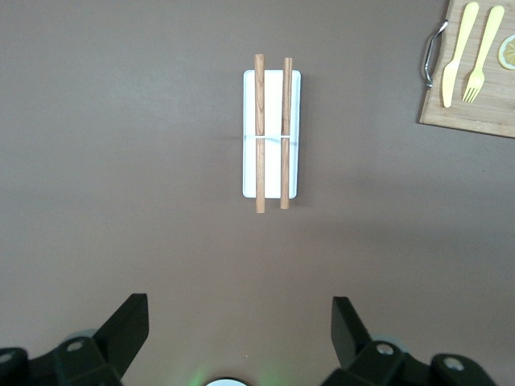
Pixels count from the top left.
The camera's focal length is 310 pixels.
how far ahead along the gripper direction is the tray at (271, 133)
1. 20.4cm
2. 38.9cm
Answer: 2.
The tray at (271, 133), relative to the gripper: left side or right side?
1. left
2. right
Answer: 2.
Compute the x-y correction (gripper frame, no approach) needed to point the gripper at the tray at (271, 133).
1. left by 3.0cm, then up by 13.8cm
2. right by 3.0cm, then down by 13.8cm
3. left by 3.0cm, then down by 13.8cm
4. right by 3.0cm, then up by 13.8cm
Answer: 4.
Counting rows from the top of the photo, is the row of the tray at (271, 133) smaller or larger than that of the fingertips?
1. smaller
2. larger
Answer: 1.
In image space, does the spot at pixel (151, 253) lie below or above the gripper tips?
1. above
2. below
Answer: 1.
